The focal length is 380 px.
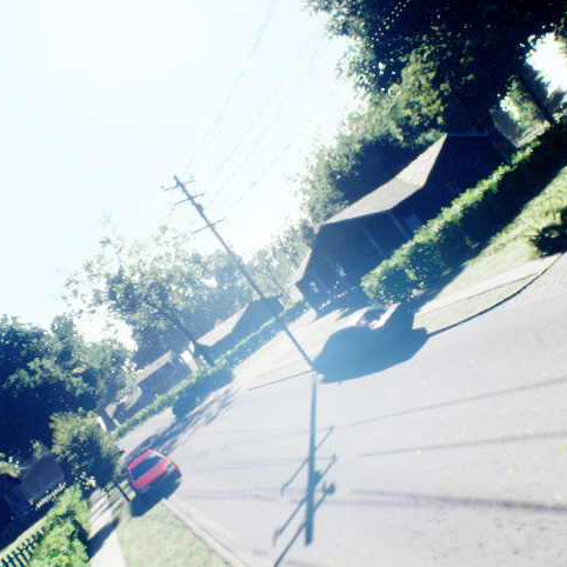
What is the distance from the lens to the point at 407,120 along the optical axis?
70193 mm

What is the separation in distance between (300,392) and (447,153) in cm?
2472

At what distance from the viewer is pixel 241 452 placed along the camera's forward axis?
45.1ft

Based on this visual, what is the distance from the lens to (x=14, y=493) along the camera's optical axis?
1695 inches

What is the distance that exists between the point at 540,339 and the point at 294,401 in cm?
967

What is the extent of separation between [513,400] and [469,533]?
282cm

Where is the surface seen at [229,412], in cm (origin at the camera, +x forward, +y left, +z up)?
(2280, 340, -813)

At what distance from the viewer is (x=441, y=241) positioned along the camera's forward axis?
21030mm

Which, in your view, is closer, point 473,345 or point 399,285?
point 473,345

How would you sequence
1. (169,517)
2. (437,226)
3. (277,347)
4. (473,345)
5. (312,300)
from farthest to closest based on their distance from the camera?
(312,300) > (277,347) > (437,226) > (169,517) > (473,345)

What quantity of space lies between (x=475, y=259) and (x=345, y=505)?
15.0 meters

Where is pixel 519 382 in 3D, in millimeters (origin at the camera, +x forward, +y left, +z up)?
(7156, -4278, -1854)

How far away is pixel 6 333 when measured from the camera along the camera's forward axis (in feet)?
186

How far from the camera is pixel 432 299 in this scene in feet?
55.3

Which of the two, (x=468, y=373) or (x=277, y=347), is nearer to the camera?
(x=468, y=373)

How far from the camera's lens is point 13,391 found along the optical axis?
48595mm

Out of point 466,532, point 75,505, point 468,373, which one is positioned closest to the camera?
point 466,532

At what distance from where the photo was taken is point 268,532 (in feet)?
24.7

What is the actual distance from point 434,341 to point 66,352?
68.7m

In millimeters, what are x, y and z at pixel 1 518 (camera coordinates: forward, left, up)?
(37928, 31812, -26519)

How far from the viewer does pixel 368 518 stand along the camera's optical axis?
6131mm

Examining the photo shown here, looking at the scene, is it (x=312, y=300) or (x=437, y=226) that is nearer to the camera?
(x=437, y=226)

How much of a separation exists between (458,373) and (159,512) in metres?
11.4
